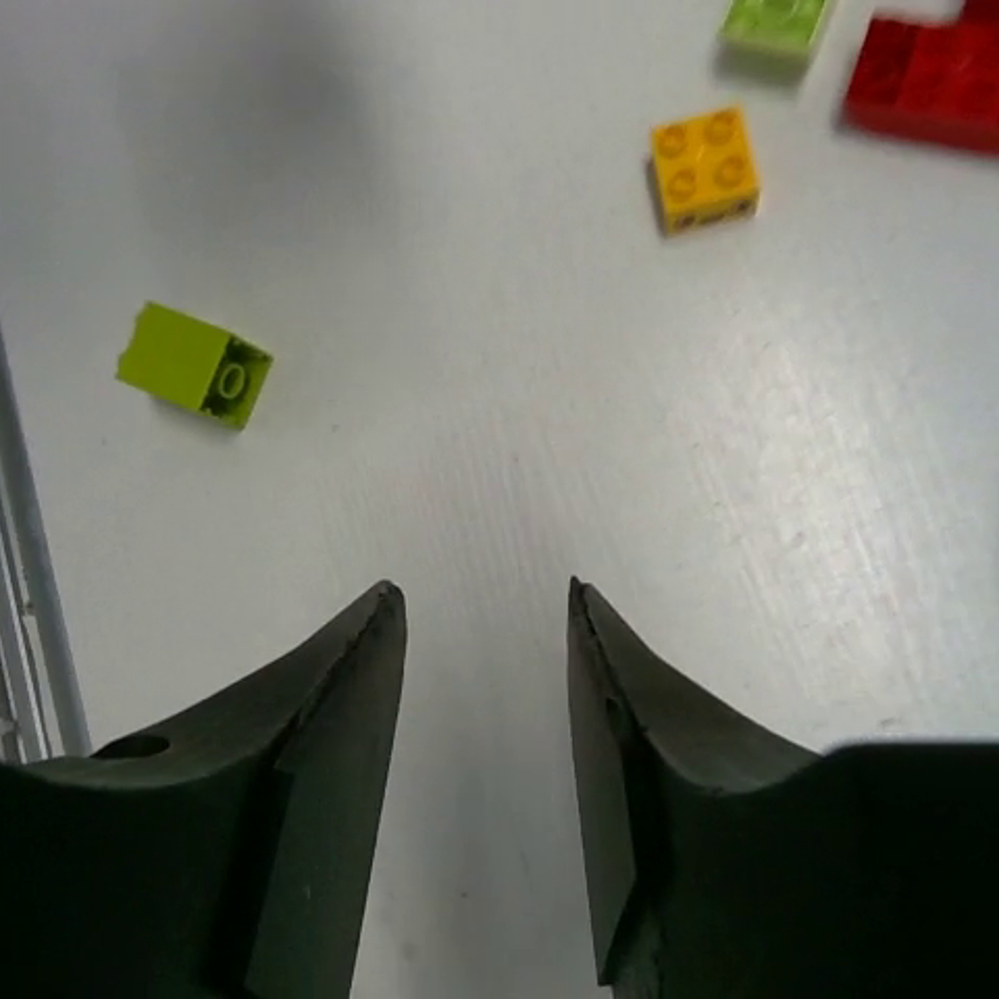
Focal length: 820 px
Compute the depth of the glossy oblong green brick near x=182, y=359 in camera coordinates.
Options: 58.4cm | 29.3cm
29.3cm
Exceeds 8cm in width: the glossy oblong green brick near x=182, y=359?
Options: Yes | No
No
